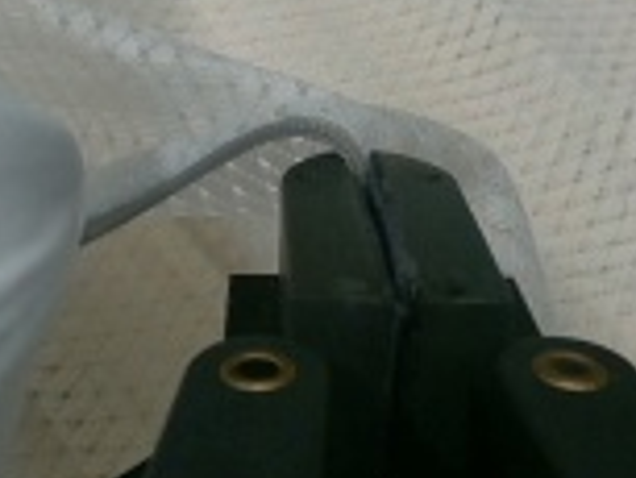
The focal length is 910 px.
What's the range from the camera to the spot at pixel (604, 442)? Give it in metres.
0.066m.
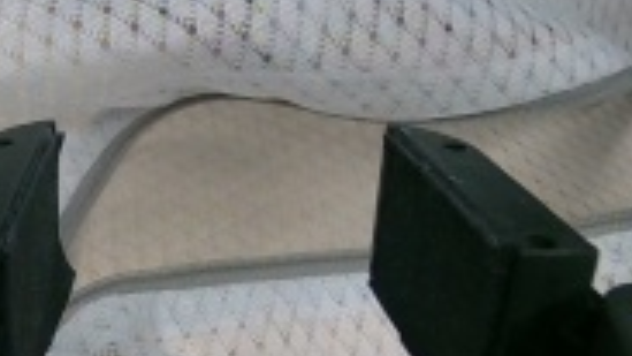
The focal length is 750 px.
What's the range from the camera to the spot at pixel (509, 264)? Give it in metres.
0.082m.
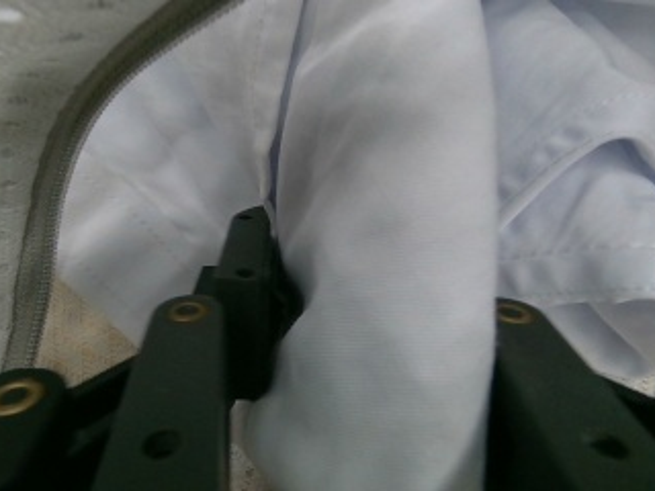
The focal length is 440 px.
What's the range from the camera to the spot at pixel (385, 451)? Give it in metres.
0.062m.
